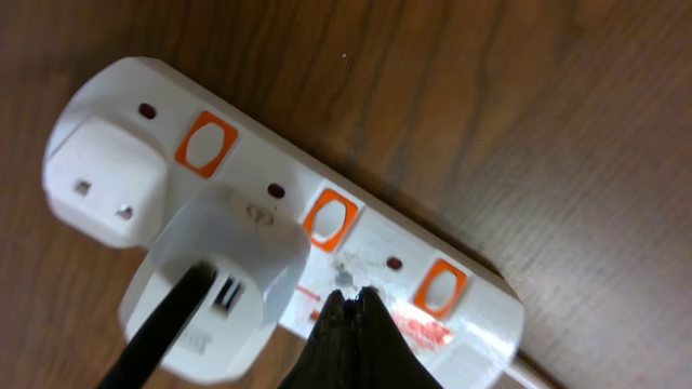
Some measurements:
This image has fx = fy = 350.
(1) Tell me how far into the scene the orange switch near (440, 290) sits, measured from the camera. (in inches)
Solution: about 5.6 in
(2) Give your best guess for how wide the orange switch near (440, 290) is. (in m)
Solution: about 0.016 m
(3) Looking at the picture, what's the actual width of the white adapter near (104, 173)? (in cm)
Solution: about 4.5 cm
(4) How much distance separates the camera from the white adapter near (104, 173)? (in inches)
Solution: about 5.0 in
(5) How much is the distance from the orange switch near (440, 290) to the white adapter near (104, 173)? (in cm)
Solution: about 13.6 cm
